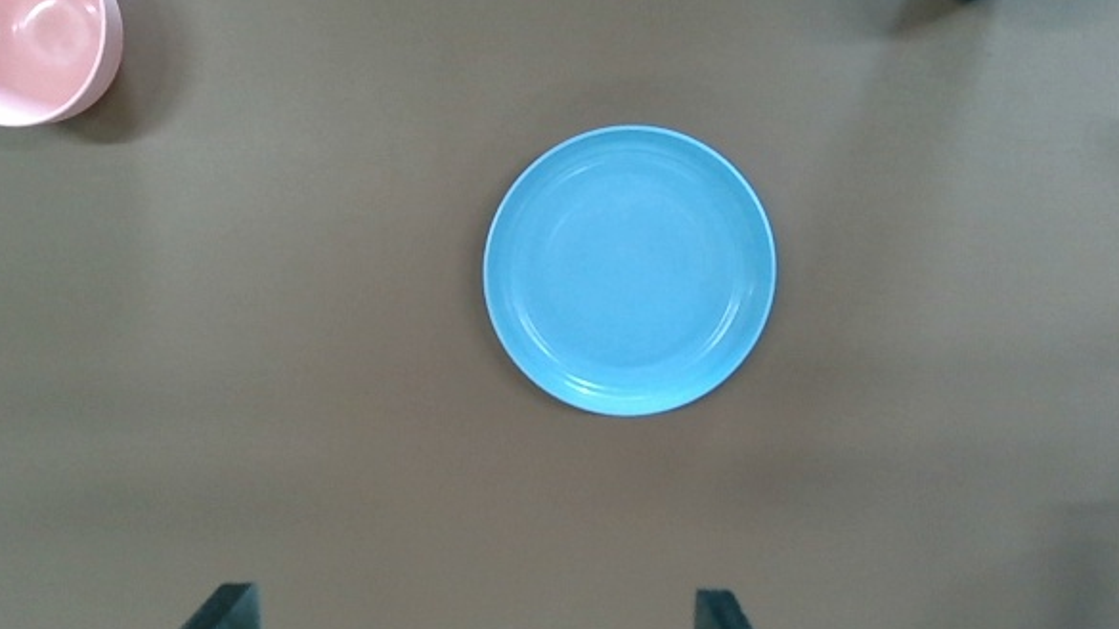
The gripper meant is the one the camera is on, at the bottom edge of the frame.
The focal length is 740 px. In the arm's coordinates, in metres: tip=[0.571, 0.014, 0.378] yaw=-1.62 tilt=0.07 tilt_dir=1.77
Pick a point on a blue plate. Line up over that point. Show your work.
Blue plate: at (632, 243)
Spot straight below the gripper: (549, 350)
Offset right in the image ~ 0.060 m
Offset up in the image ~ 0.076 m
Image right, in the arm's axes = (cos(yaw), sin(yaw)) = (cos(-1.62), sin(-1.62)) = (-0.049, -0.999)
Image up, in the arm's axes = (-sin(yaw), cos(yaw)) = (0.999, -0.049)
Move = offset right * image right + offset up * image up = 0.060 * (-0.049, -0.999) + 0.076 * (0.999, -0.049) = (0.073, -0.064) m
Goal = tip + move = (0.571, 0.014) + (0.073, -0.064) = (0.644, -0.050) m
Length of the move = sqrt(0.073**2 + (-0.064)**2) = 0.097 m
Lined up before the move (within 0.02 m)? 0.097 >= 0.02, so no
